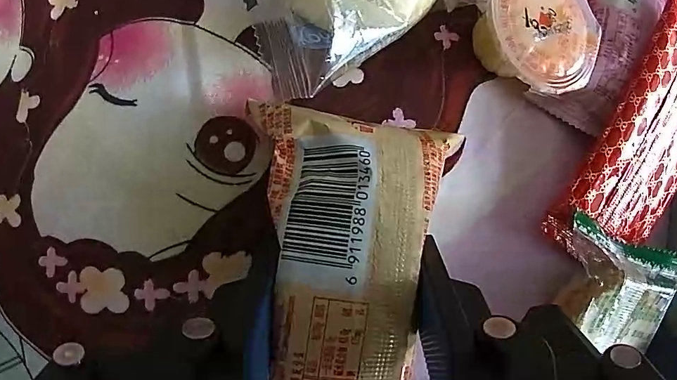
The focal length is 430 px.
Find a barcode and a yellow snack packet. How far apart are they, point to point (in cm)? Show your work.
Barcode: pixel (327, 230), depth ~ 9.7 cm
Yellow snack packet: pixel (353, 189), depth ~ 10.1 cm
Gap in the image plane ~ 1.1 cm
Depth gap = 10.1 - 9.7 = 0.4 cm
Total distance = sqrt(gap in the image plane**2 + depth gap**2) = sqrt(1.1**2 + 0.4**2) = 1.2 cm
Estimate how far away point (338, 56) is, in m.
0.12
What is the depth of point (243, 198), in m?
0.13
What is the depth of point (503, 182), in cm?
14.8
